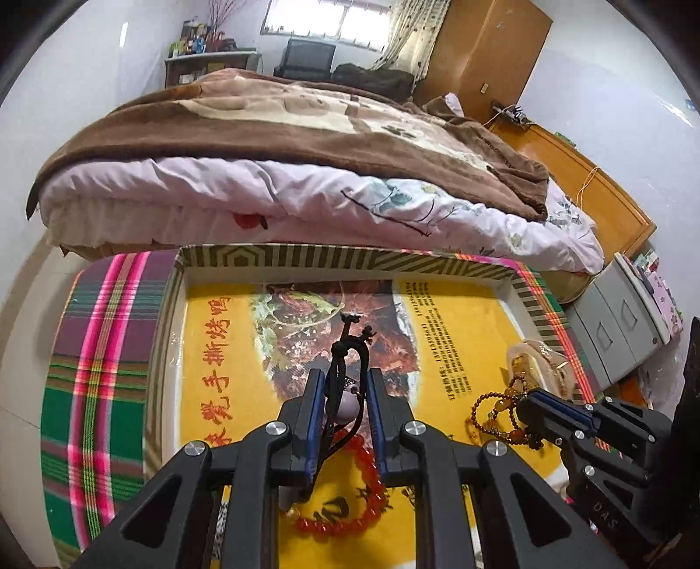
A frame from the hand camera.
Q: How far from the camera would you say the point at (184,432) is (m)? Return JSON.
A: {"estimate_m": 0.121}
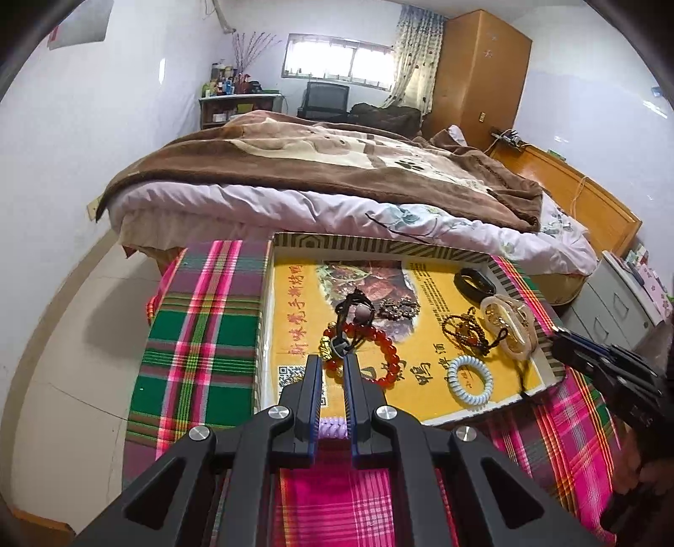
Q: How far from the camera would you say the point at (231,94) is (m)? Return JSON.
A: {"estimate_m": 1.715}
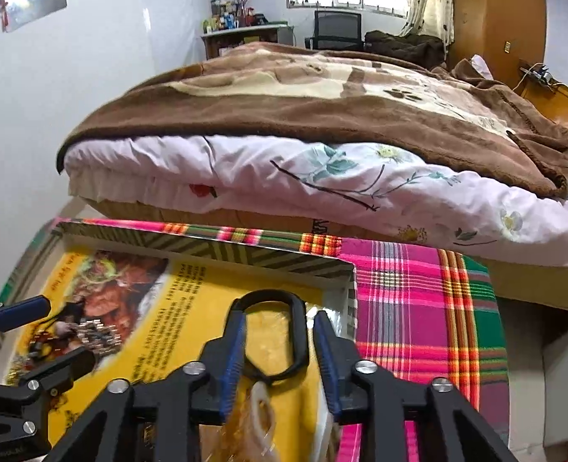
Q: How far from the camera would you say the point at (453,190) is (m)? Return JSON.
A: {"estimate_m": 0.363}
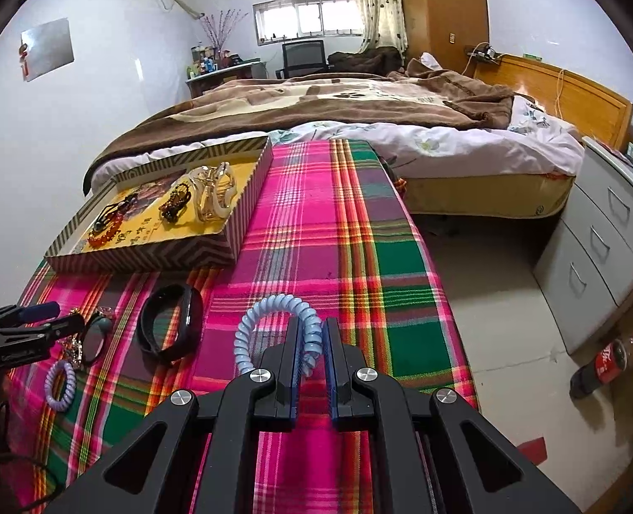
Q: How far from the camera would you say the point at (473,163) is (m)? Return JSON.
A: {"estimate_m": 0.563}
